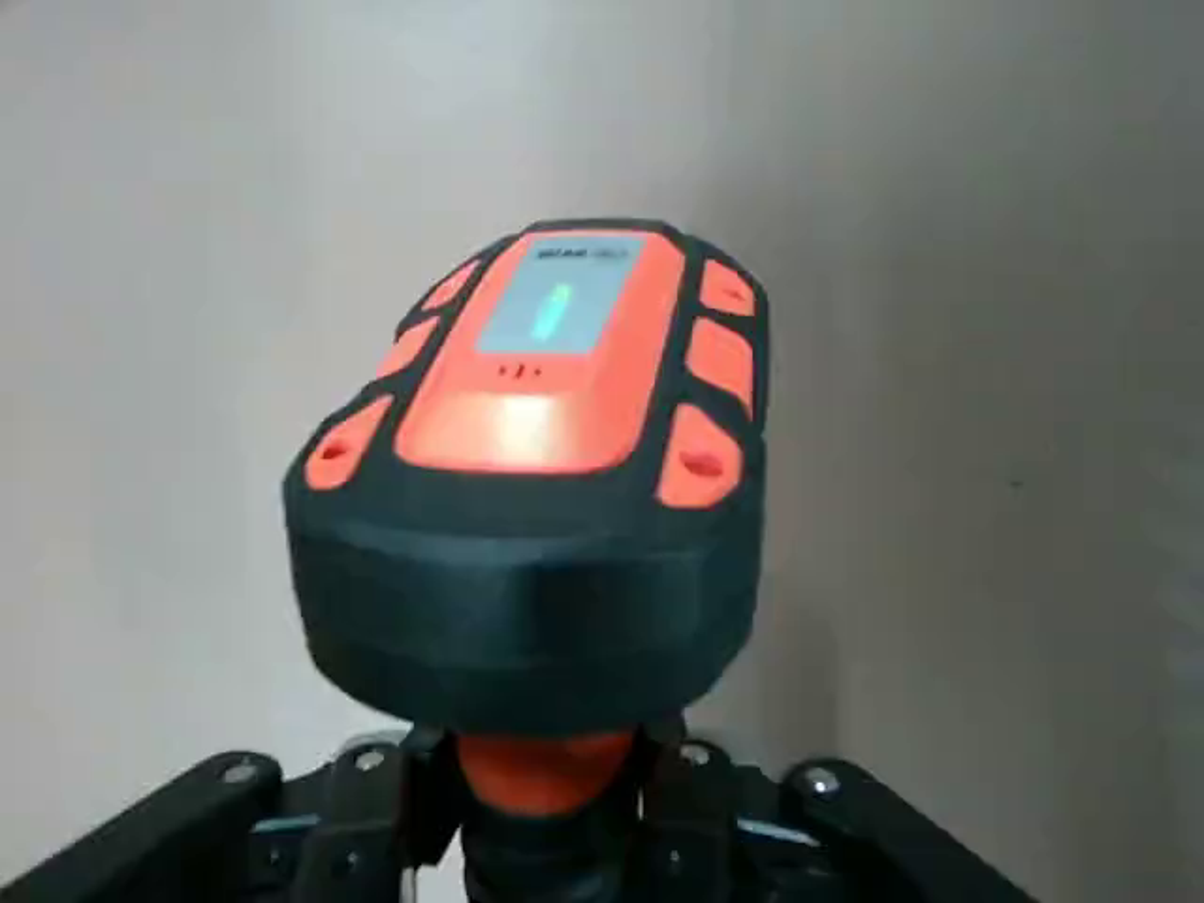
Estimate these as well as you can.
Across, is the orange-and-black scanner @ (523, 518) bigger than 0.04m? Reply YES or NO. YES
